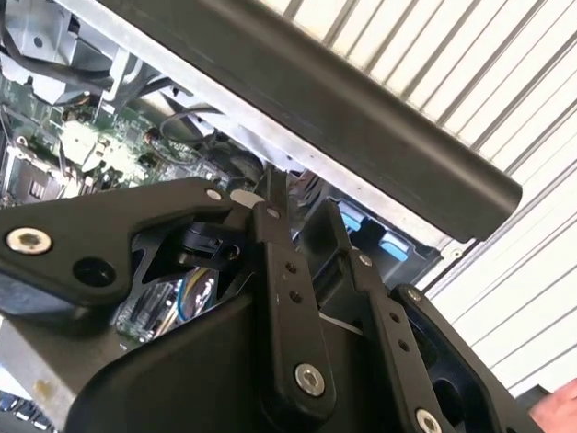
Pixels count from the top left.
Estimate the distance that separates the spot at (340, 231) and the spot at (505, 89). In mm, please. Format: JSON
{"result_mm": 246}
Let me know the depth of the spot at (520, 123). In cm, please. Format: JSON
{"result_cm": 30.4}
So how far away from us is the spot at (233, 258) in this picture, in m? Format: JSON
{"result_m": 0.117}
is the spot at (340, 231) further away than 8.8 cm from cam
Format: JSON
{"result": true}
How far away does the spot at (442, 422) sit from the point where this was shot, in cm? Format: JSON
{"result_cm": 7.1}
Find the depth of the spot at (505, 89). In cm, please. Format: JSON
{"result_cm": 29.4}
